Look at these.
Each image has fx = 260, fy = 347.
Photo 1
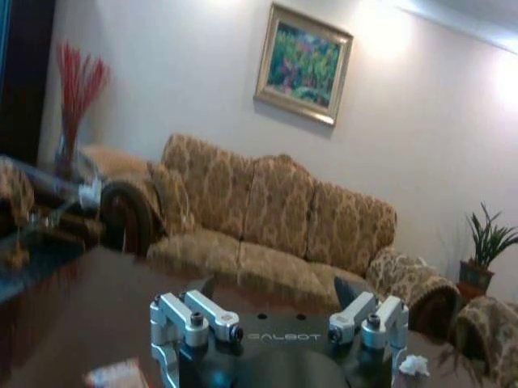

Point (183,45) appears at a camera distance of 7.7 ft.
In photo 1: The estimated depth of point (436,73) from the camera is 8.2 ft.
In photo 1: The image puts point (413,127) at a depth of 8.3 ft.
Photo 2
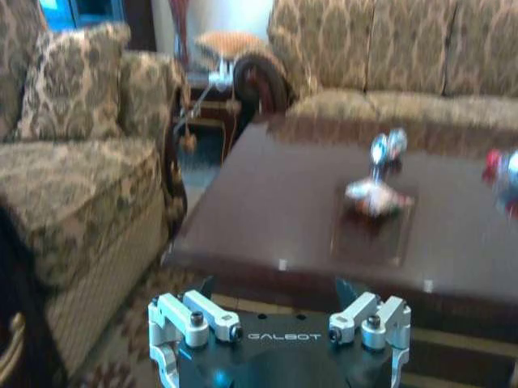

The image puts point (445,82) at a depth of 6.0 ft.
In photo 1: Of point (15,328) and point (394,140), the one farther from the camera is point (394,140).
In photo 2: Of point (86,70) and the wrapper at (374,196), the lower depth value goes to the wrapper at (374,196).
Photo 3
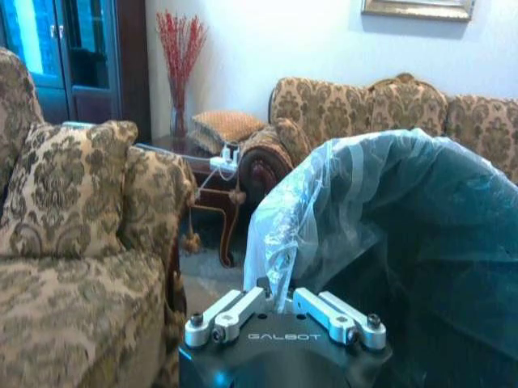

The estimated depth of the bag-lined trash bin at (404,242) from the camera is 0.8 ft.
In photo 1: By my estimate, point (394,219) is 7.4 ft from the camera.
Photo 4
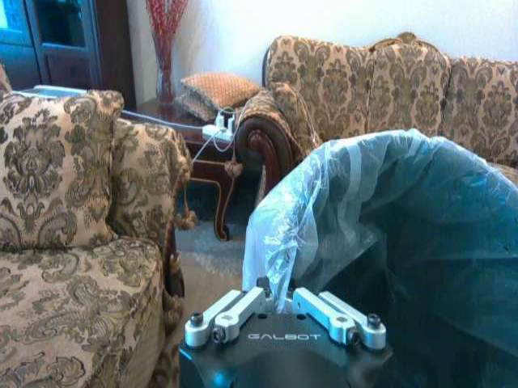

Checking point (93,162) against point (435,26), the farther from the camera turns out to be point (435,26).
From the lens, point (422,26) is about 6.4 ft away.
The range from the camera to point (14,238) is 2.5 ft.
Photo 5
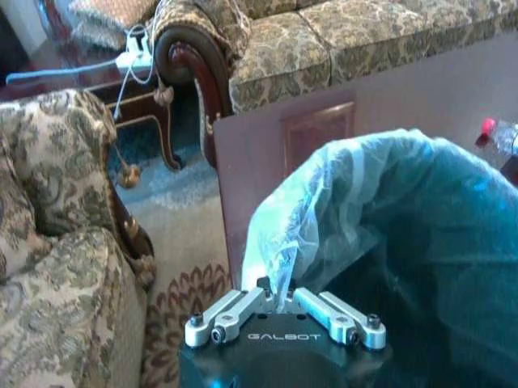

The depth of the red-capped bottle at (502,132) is 2.2 ft.
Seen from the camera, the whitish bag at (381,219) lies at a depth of 0.8 ft.
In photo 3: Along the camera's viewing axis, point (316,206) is 0.6 ft out.
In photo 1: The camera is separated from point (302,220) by 7.2 ft.
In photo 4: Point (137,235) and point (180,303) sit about 0.9 ft from each other.
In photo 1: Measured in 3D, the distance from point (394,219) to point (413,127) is 2.5 ft.
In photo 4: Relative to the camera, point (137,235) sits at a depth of 2.9 ft.
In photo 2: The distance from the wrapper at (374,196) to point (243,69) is 3.9 ft.
